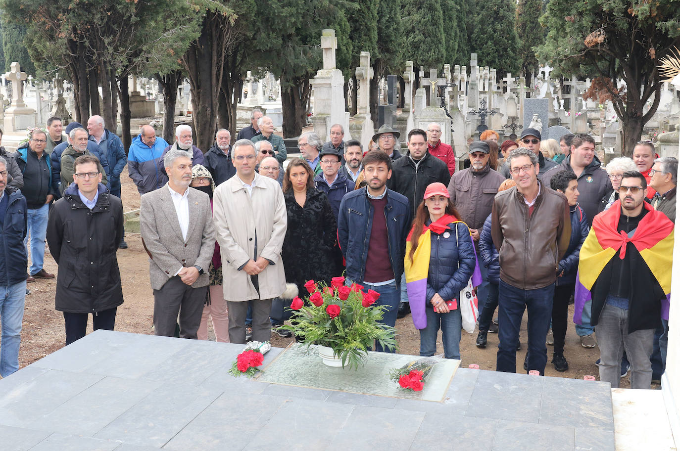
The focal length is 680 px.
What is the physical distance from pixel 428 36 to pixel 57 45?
27801mm

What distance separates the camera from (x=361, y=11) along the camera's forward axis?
2548cm

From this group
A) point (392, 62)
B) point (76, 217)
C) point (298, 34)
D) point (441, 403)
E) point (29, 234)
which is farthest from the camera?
point (392, 62)

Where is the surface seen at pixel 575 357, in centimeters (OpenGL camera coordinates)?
(220, -124, -635)

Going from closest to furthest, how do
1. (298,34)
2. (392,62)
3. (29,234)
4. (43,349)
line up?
1. (43,349)
2. (29,234)
3. (298,34)
4. (392,62)

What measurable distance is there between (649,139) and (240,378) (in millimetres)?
19105

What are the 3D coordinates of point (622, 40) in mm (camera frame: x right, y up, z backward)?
(4802, 3138, -11531)

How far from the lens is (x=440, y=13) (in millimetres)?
39094

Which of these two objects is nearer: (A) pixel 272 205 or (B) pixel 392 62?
(A) pixel 272 205

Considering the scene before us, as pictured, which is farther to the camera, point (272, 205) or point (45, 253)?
point (45, 253)

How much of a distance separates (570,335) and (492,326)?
79 centimetres

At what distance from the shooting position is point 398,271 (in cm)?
552

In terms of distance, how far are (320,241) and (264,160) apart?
3.28 ft

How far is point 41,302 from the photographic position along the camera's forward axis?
792 centimetres

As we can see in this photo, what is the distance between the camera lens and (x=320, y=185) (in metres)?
6.61

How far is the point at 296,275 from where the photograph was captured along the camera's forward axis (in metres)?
5.99

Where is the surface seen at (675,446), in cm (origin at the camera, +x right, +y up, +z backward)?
(161, -106, -325)

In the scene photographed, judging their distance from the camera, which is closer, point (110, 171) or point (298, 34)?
point (110, 171)

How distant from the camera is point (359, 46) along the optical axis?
26203 mm

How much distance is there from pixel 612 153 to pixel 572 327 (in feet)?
29.6

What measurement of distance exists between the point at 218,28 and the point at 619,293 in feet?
49.9

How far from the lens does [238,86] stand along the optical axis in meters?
22.1

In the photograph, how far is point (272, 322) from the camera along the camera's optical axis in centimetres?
726
